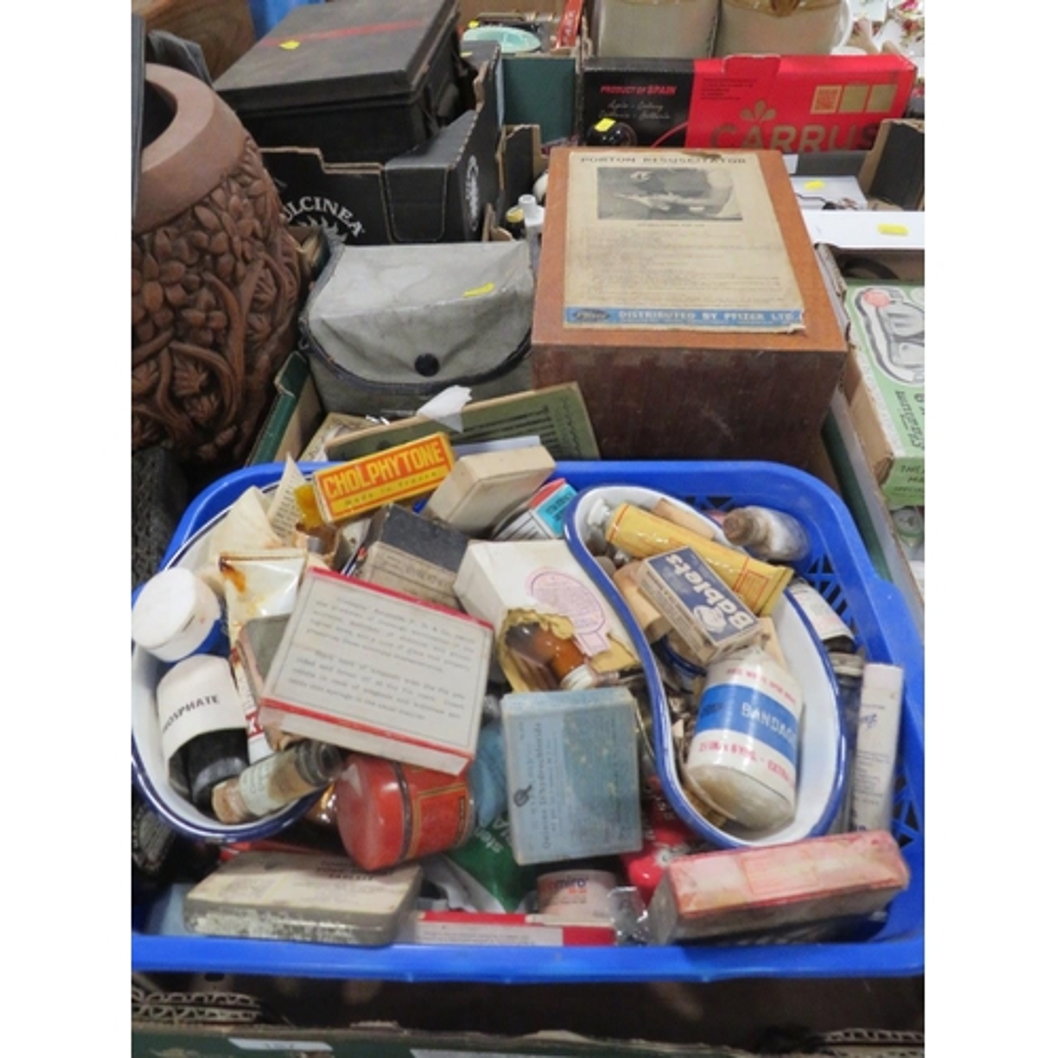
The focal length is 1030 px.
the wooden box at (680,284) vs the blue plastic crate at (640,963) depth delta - 191 millimetres
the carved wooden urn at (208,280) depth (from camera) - 694 millimetres
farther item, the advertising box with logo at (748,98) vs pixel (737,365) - The advertising box with logo at (748,98)
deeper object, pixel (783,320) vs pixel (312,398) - Pixel (312,398)
